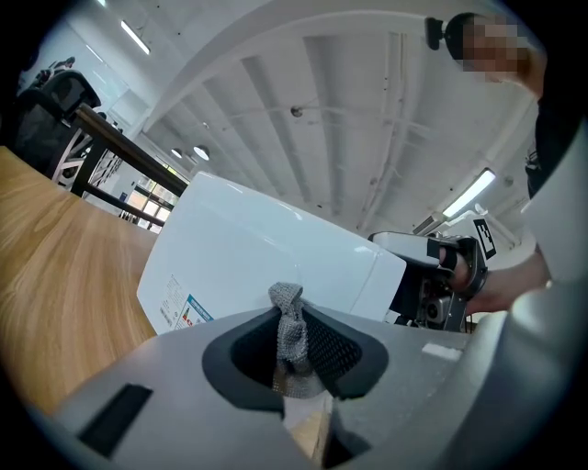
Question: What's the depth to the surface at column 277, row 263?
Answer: 127 millimeters

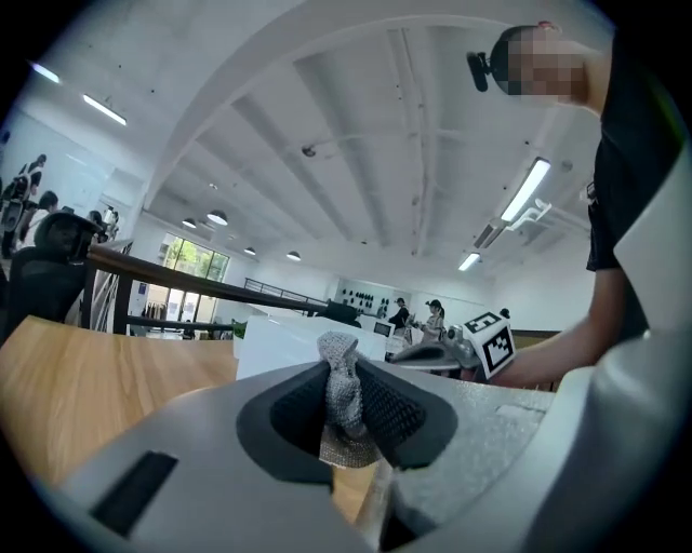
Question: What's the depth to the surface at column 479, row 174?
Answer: 1982 millimeters

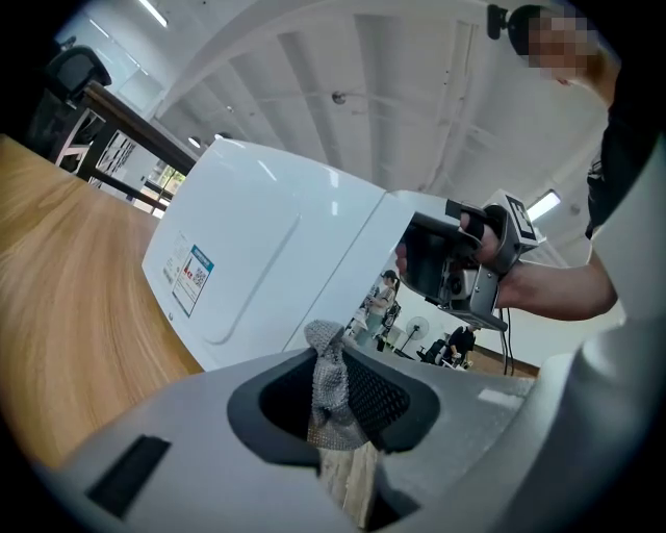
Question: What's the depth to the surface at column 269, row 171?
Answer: 146 millimeters

